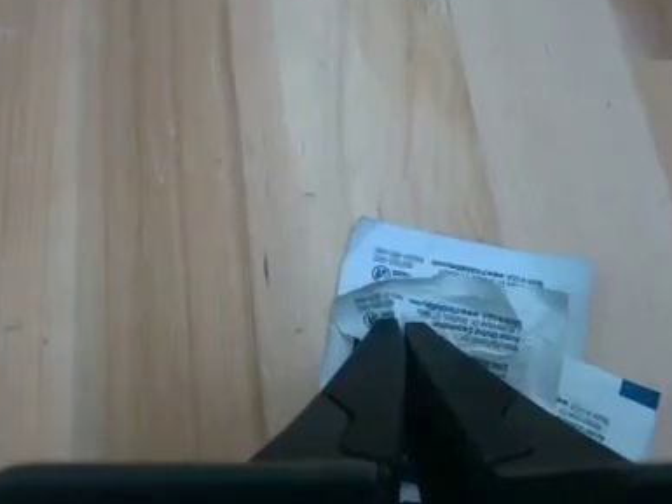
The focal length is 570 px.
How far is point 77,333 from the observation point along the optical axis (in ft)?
0.289

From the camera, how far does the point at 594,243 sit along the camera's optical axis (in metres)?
0.101

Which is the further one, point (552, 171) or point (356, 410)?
point (552, 171)

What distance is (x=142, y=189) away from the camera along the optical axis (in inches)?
3.72

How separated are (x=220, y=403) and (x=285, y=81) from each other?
57 mm

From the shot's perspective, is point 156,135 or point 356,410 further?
point 156,135

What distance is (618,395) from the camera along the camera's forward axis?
0.092 meters

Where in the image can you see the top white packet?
[438,311]

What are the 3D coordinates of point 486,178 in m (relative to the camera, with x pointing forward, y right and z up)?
(0.102, 0.027, 0.013)

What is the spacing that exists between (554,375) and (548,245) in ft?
0.075

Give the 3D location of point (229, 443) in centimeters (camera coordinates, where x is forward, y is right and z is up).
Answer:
(8.6, -1.6, -2.9)

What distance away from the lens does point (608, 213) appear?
0.337ft

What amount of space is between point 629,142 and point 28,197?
0.353 feet

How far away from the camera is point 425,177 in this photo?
3.97 inches

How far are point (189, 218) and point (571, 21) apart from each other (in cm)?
8.4

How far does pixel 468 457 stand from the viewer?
0.213ft

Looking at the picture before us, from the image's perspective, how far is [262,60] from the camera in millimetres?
103
